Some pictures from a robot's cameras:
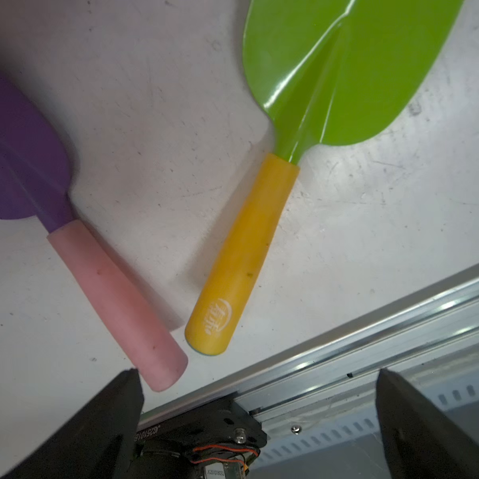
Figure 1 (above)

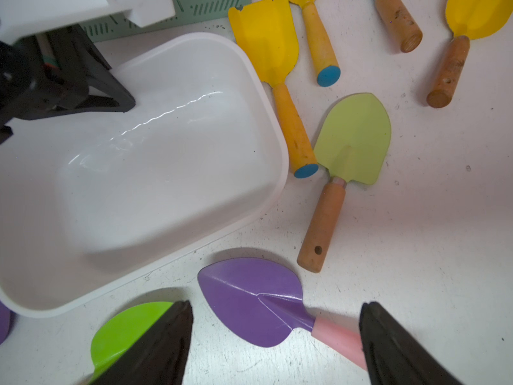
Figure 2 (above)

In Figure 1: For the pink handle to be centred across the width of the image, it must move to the right.
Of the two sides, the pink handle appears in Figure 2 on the right.
